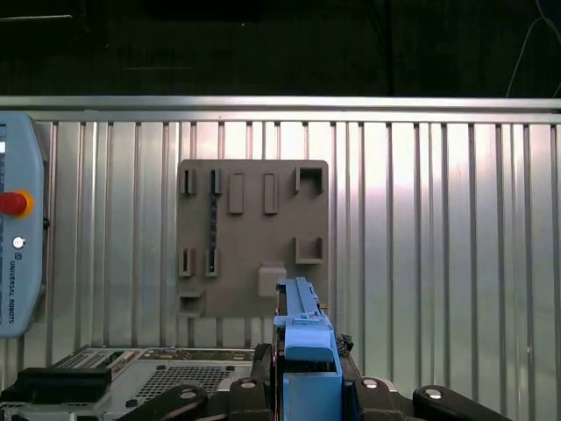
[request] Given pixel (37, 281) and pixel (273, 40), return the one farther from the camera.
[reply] pixel (273, 40)
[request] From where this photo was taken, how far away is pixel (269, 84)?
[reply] 1301 mm
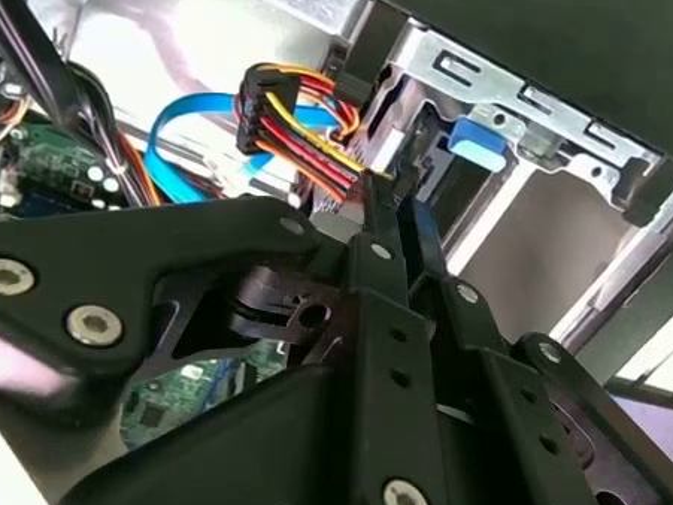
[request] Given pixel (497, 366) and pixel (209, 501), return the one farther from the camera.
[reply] pixel (497, 366)
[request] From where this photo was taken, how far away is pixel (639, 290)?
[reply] 179 mm
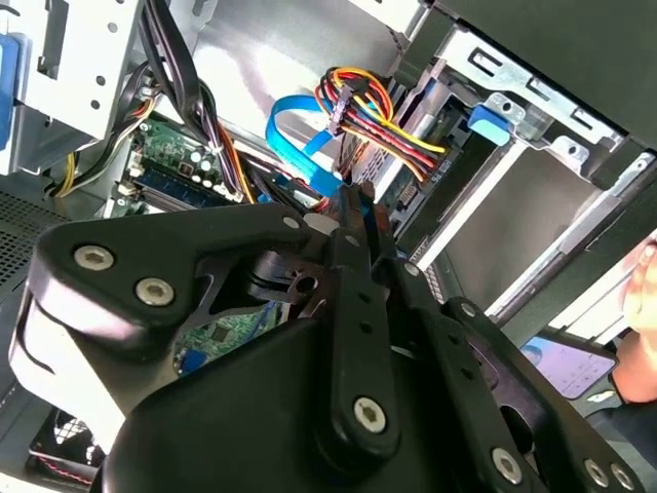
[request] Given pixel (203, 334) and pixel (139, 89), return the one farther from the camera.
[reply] pixel (203, 334)
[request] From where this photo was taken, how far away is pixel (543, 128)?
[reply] 163 mm
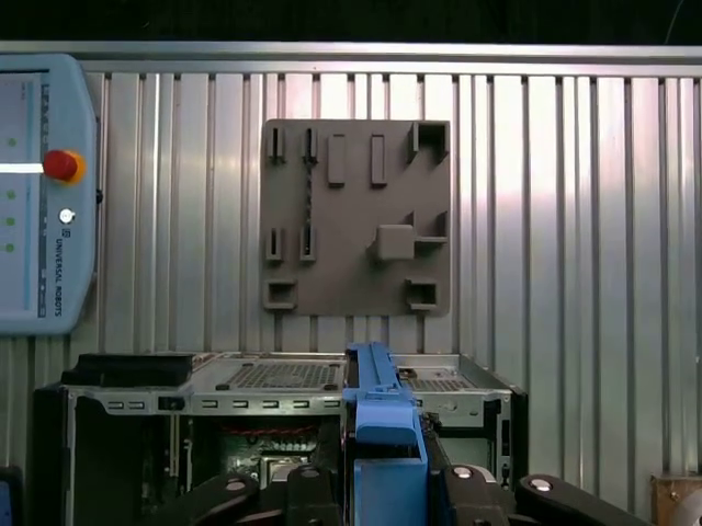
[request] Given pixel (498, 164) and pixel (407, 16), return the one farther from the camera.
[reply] pixel (407, 16)
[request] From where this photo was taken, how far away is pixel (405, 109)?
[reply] 491 mm
